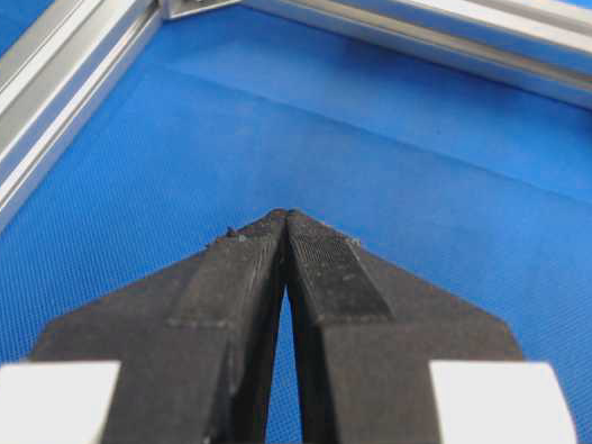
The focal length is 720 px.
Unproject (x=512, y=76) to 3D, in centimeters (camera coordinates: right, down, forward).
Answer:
(9.1, -6.1, 30.1)

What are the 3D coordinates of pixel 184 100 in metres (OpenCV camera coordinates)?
(-0.046, -0.050, 0.291)

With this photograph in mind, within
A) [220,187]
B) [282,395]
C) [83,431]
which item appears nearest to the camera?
[83,431]

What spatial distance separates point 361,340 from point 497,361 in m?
0.013

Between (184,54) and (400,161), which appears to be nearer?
(400,161)

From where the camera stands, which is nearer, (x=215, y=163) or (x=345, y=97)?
(x=215, y=163)

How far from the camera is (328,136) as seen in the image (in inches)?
11.23

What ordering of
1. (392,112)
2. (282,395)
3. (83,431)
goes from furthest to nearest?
1. (392,112)
2. (282,395)
3. (83,431)

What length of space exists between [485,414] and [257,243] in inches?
2.45

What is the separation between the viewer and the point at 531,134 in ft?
0.964

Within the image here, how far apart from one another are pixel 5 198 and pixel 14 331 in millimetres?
48

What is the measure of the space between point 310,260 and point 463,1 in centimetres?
22.1

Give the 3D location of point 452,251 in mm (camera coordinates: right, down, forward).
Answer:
(56, 10, 258)

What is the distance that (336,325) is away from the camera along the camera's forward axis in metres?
0.075

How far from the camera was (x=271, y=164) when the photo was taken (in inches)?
10.82

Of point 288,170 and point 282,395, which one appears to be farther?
point 288,170

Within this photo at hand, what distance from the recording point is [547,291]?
0.251 meters

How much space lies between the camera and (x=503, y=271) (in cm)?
25.5

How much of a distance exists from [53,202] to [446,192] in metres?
0.146

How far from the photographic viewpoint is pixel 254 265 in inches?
4.15

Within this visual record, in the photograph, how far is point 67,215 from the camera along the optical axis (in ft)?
0.836

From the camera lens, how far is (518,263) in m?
0.257
